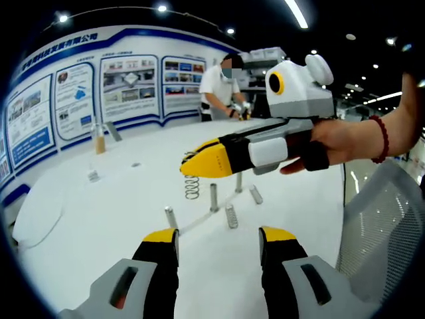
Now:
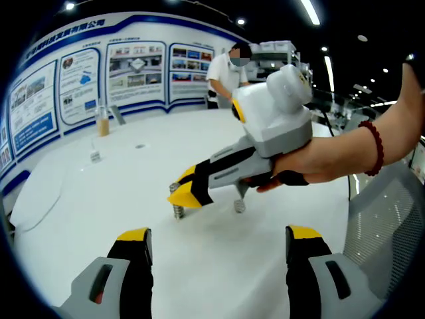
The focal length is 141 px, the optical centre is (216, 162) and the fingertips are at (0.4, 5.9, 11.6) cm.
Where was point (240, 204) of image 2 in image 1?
[234, 219]
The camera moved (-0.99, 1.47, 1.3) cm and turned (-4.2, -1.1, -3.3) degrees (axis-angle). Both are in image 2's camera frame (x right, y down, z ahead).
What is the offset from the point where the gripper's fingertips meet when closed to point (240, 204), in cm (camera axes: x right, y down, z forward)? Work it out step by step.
Same point in image 1: (234, 219)
Lens distortion: small
Corrected for the turn = (234, 219) rotated by (4.2, 1.1, 3.3) degrees = (233, 208)
Shift in x = 233 − 240 = -7 px, too small to triangulate
Estimated depth ≈ 22.0 cm
Right of the camera ≈ 4.0 cm
Down from the camera ≈ 6.7 cm
Offset = (right, down, depth) − fingertips = (4.0, 6.7, 22.0) − (0.4, 5.9, 11.6) = (3.6, 0.8, 10.4) cm
Between the fingers? no
